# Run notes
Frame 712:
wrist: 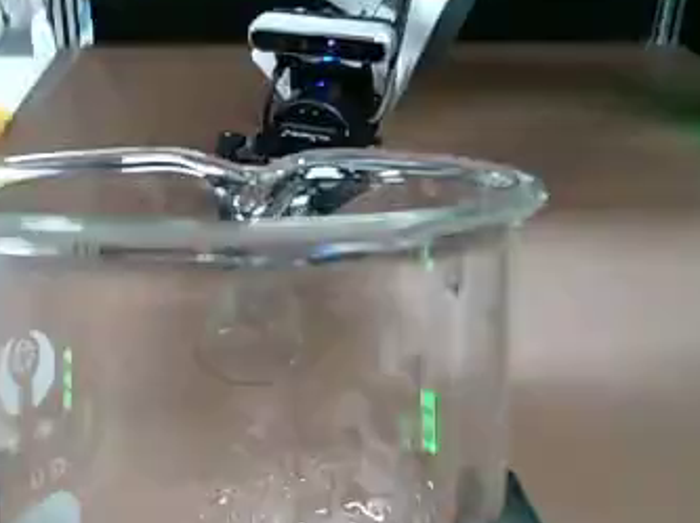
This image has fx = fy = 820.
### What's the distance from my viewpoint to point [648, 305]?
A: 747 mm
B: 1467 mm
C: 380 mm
A

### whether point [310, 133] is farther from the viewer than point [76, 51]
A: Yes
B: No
B

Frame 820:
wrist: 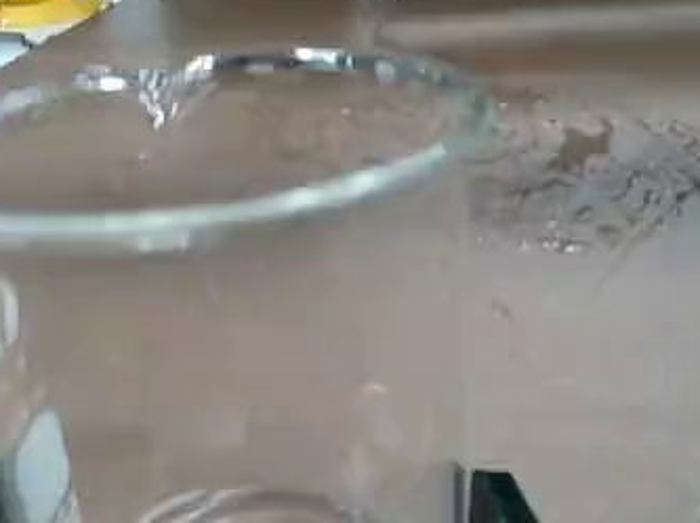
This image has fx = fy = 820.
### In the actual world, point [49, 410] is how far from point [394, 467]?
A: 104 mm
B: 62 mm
B

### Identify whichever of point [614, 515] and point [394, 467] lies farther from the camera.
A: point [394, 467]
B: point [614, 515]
B

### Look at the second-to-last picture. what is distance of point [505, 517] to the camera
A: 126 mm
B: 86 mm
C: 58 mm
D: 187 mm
A

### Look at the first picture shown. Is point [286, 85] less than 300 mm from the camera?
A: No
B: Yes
A

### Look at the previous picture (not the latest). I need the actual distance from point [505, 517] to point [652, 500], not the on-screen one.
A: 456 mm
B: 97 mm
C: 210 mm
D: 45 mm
A

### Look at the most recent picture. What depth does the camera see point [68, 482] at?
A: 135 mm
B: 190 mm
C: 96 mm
A

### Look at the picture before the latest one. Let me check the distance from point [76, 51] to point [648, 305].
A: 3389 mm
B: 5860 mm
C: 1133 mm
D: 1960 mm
C

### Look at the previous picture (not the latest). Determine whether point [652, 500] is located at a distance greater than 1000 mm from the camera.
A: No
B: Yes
A

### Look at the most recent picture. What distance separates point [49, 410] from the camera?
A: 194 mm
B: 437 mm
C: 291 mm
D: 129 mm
D

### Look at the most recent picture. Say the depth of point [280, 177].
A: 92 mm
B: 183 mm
B

